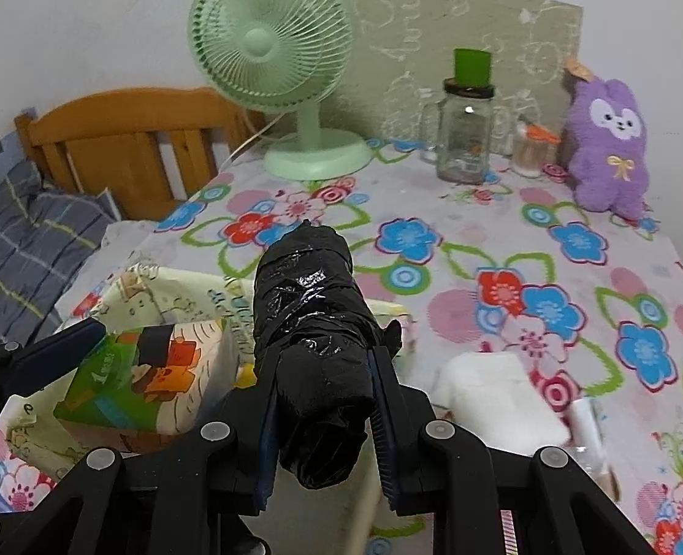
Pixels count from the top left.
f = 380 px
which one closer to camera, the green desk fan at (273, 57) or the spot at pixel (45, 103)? The green desk fan at (273, 57)
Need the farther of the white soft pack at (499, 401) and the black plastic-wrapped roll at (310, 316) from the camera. The white soft pack
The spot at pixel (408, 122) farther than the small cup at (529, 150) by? Approximately 11.6 cm
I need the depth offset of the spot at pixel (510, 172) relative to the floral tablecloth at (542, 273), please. Approximately 17.6 cm
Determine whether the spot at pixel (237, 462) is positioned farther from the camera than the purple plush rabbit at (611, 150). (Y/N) N
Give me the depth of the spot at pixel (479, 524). Approximately 5.1 cm
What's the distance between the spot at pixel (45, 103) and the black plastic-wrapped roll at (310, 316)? Approximately 122.8 cm
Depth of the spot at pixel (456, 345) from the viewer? Approximately 30.2 cm
